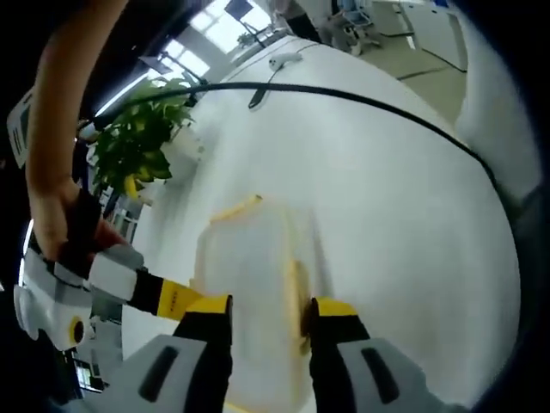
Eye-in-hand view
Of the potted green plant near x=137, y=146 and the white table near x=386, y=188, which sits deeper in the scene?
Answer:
The potted green plant, it's more distant.
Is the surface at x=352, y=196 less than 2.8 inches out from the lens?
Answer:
nope
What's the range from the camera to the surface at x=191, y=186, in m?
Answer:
The camera is 0.451 metres from the surface at x=191, y=186.
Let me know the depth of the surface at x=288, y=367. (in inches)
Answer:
It's about 5.1 inches away.
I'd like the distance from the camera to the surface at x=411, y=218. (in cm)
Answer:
It's 13.0 centimetres away.
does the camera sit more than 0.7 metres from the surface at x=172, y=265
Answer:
nope
